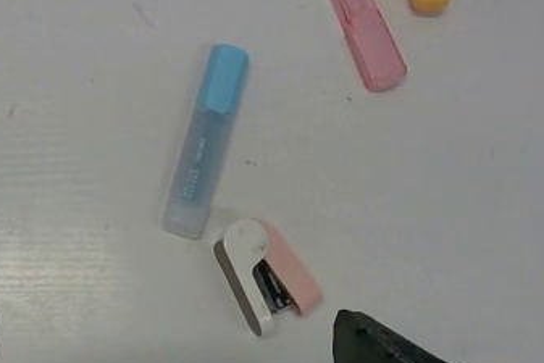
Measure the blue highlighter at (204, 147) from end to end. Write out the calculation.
Physical span: about 11.3 cm
Edge pixels: (181, 234), (232, 48)
Span in the image = sqrt((232 - 181)^2 + (234 - 48)^2) = 193 px
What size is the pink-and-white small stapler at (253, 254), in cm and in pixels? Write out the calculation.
Physical span: about 5.4 cm
Edge pixels: (235, 224), (284, 307)
Span in the image = sqrt((284 - 235)^2 + (307 - 224)^2) = 96 px
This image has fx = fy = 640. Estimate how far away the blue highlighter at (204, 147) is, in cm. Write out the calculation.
Depth = focal length * physical span / span in the image = 640 * 11.3 / 193 = 37.5 cm
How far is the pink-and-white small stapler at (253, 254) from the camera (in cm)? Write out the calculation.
Depth = focal length * physical span / span in the image = 640 * 5.4 / 96 = 36.0 cm
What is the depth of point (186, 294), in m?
0.365
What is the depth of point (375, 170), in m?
0.391
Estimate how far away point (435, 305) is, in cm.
38.5
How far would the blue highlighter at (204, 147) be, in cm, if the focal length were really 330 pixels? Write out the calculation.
Depth = focal length * physical span / span in the image = 330 * 11.3 / 193 = 19.3 cm
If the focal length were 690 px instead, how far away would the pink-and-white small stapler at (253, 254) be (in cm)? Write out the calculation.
Depth = focal length * physical span / span in the image = 690 * 5.4 / 96 = 38.8 cm
